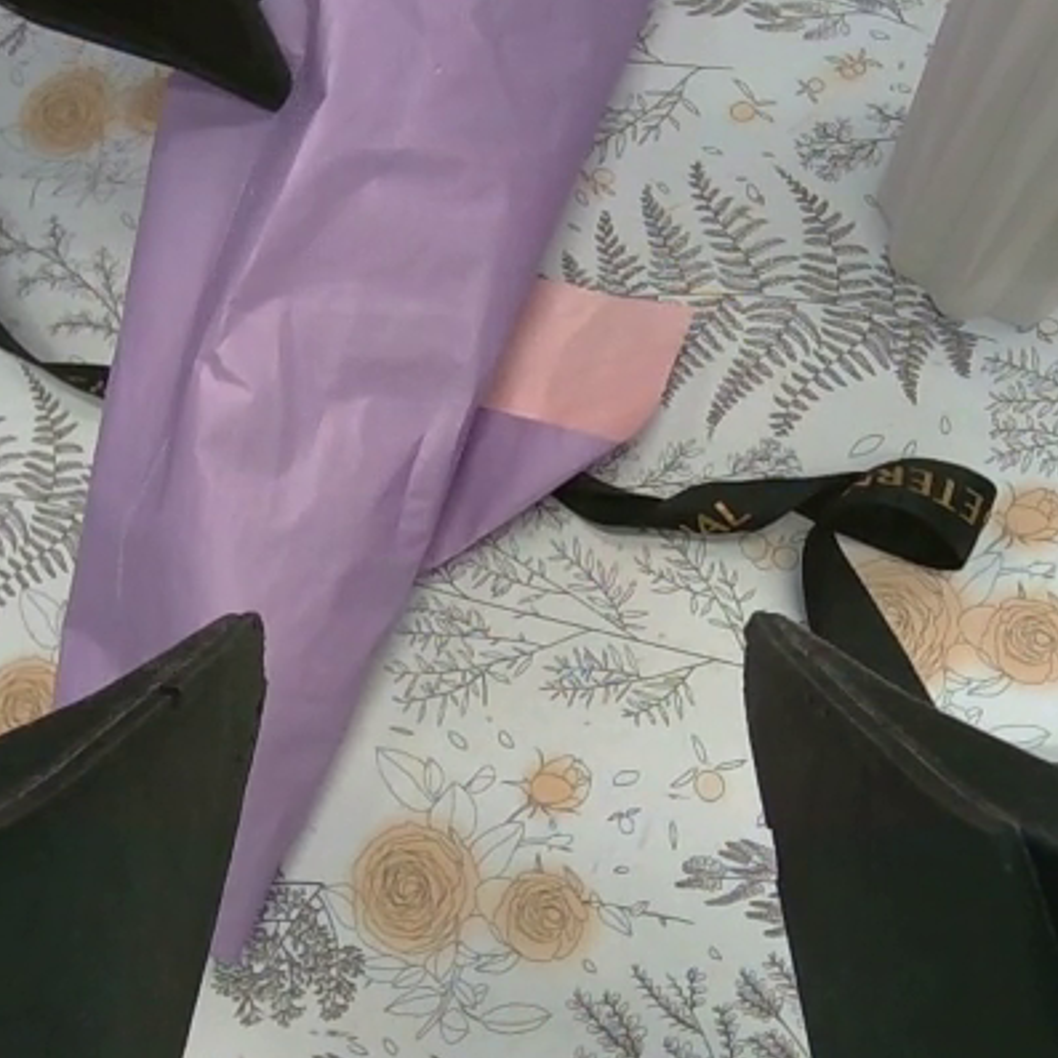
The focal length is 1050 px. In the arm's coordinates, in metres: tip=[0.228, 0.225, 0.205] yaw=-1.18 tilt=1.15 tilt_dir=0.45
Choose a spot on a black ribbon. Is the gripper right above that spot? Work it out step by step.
Black ribbon: at (915, 507)
Going straight down, the gripper lands at: (598, 726)
Offset right in the image ≈ 0.094 m
Offset up in the image ≈ 0.058 m
Image right, in the arm's axes = (cos(yaw), sin(yaw)) = (cos(-1.18), sin(-1.18)) = (0.381, -0.925)
Image up, in the arm's axes = (-sin(yaw), cos(yaw)) = (0.925, 0.381)
Move = offset right · image right + offset up · image up = 0.094 · (0.381, -0.925) + 0.058 · (0.925, 0.381) = (0.089, -0.065) m
Goal = tip + move = (0.228, 0.225) + (0.089, -0.065) = (0.317, 0.160) m
Length of the move = √(0.089² + (-0.065)²) = 0.110 m
Lined up (within 0.02 m)? 0.110 ≥ 0.02, so no
